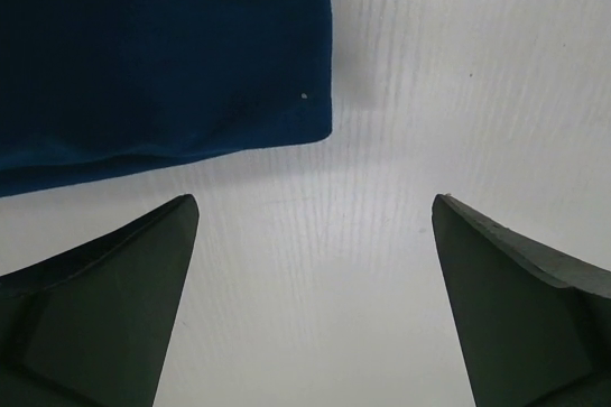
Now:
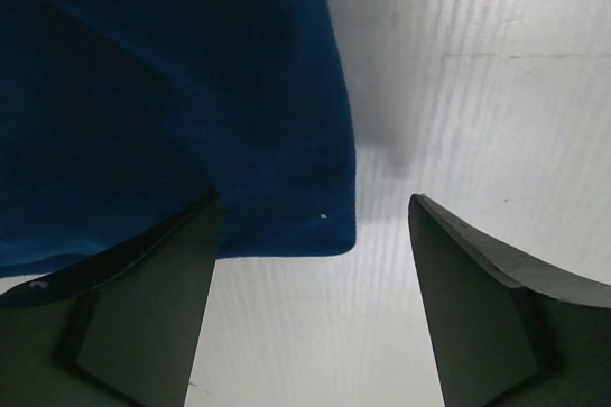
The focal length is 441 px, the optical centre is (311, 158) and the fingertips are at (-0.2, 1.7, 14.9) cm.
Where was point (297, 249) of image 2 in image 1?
[273, 138]
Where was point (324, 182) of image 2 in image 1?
[302, 54]
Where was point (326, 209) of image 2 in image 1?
[305, 89]
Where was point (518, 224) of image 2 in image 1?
[482, 101]
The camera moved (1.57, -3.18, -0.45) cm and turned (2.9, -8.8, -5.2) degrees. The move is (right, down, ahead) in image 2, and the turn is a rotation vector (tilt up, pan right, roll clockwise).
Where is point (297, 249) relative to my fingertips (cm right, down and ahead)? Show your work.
Same point in image 1: (273, 138)
Lens distortion: small
Corrected for the turn = (273, 138) rotated by (-2.9, 8.8, 5.2) degrees = (342, 160)
Shift in y = 160 − 249 = -89 px
Pixels from centre = 160 − 158 = 2 px
Depth = (focal length × move down − pixels from centre × move ahead) ÷ shift = (441 × (-3.18) − 2 × (-0.45)) ÷ (-89) = (-1402.38 − (-0.9)) ÷ (-89) = -1401.48 ÷ (-89) = 15.7 cm
Right of the camera = (x − centre x) × depth ÷ focal length = (297 − 311) × 15.7 ÷ 441 = -0.5 cm
Down from the camera = (y − centre y) × depth ÷ focal length = (249 − 158) × 15.7 ÷ 441 = 3.2 cm
Offset = (right, down, depth) − fingertips = (-0.5, 3.2, 15.7) − (-0.2, 1.7, 14.9) = (-0.3, 1.5, 0.8) cm
Between the fingers? maybe
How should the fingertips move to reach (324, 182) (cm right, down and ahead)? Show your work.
Same point in image 1: (302, 54)
Lens distortion: small
Corrected for the turn = (302, 54) rotated by (-2.9, 8.8, 5.2) degrees = (378, 79)
Shift in y = 79 − 182 = -103 px
Pixels from centre = 79 − 158 = -79 px
Depth = (focal length × move down − pixels from centre × move ahead) ÷ shift = (441 × (-3.18) − (-79) × (-0.45)) ÷ (-103) = (-1402.38 − 35.55) ÷ (-103) = -1437.93 ÷ (-103) = 14.0 cm
Right of the camera = (x − centre x) × depth ÷ focal length = (324 − 311) × 14.0 ÷ 441 = 0.4 cm
Down from the camera = (y − centre y) × depth ÷ focal length = (182 − 158) × 14.0 ÷ 441 = 0.8 cm
Offset = (right, down, depth) − fingertips = (0.4, 0.8, 14.0) − (-0.2, 1.7, 14.9) = (0.6, -0.9, -0.9) cm
Between the fingers? maybe
